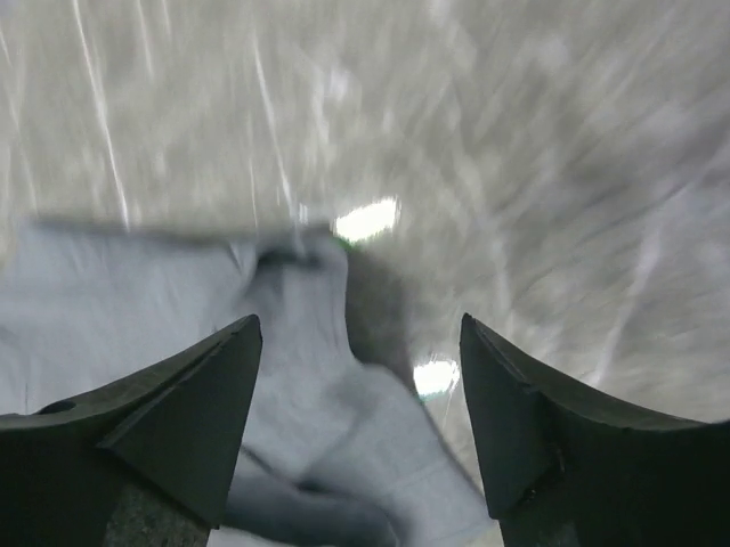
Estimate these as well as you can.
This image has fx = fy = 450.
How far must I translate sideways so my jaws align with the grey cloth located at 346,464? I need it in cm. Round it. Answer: Left 1 cm.
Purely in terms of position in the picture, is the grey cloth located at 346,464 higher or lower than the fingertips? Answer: Lower.
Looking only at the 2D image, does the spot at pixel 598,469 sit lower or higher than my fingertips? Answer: Lower.
